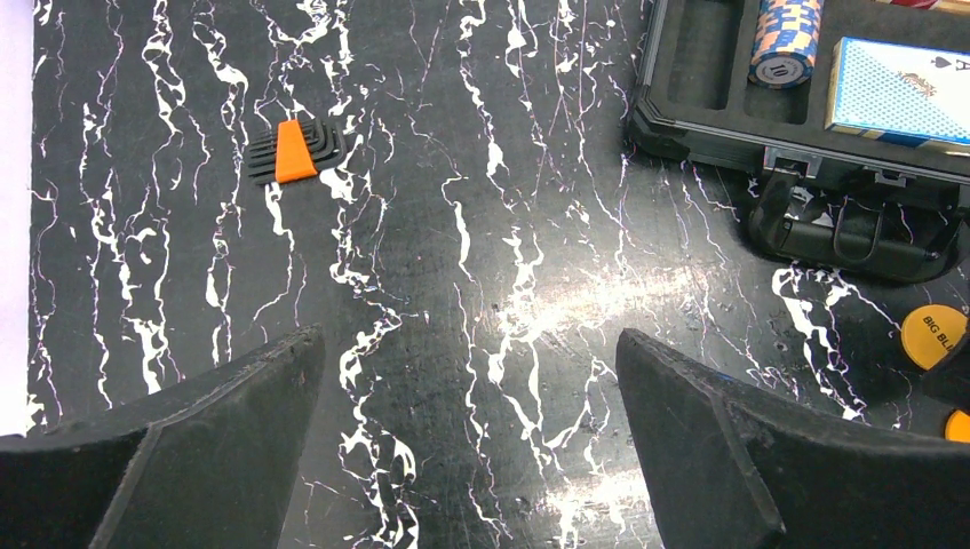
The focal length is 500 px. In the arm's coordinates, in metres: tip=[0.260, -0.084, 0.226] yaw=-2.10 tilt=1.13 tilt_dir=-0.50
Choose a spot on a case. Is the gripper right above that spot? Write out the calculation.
Case: at (708, 119)
Where the gripper would land: (486, 376)
Gap right in the image ≈ 0.150 m
Gap up in the image ≈ 0.167 m
Image right, in the arm's axes = (cos(yaw), sin(yaw)) = (cos(-2.10), sin(-2.10)) = (-0.505, -0.863)
Image up, in the arm's axes = (-sin(yaw), cos(yaw)) = (0.863, -0.505)
Move = gap right × image right + gap up × image up = 0.150 × (-0.505, -0.863) + 0.167 × (0.863, -0.505) = (0.068, -0.214) m
New position = tip + move = (0.260, -0.084) + (0.068, -0.214) = (0.328, -0.298) m
Length of the move = √(0.068² + (-0.214)²) = 0.225 m
Lined up (within 0.02 m)? 0.225 ≥ 0.02, so no
